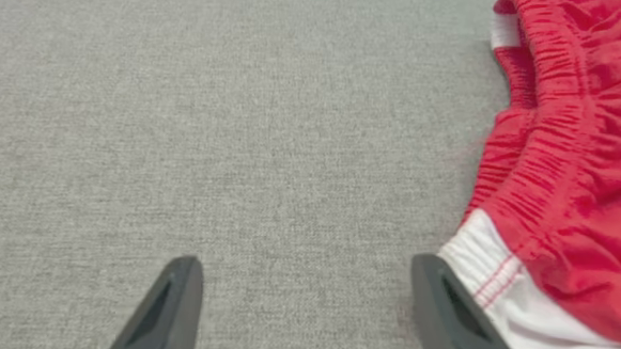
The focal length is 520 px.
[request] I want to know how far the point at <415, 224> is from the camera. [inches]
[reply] ~6.9 in
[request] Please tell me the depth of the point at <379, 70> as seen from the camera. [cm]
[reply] ~25.3 cm
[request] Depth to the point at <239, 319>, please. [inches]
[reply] ~5.8 in
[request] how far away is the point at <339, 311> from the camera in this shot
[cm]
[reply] ~15.0 cm
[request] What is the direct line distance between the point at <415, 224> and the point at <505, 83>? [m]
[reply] ~0.106 m
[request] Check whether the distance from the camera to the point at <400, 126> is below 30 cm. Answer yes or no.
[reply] yes
